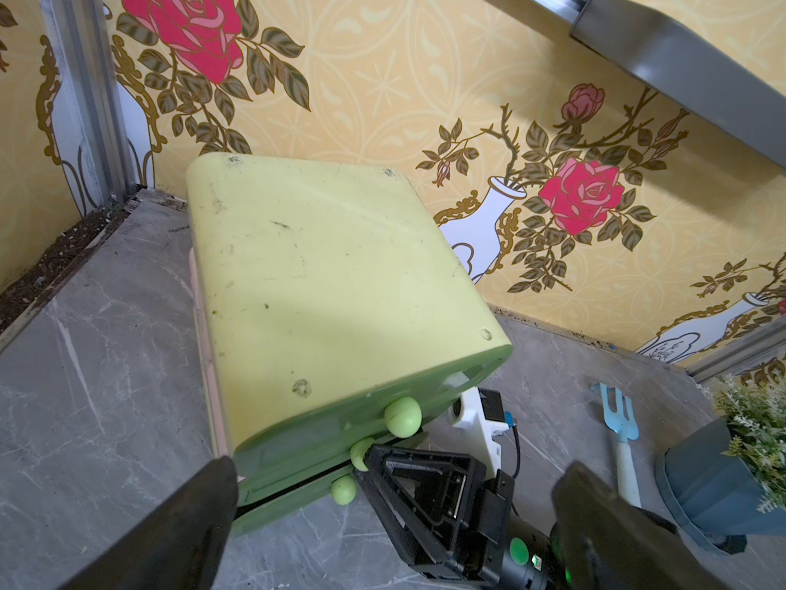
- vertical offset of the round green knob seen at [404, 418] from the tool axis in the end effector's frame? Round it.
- down: 3 in
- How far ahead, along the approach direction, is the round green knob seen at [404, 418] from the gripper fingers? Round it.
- 4 in
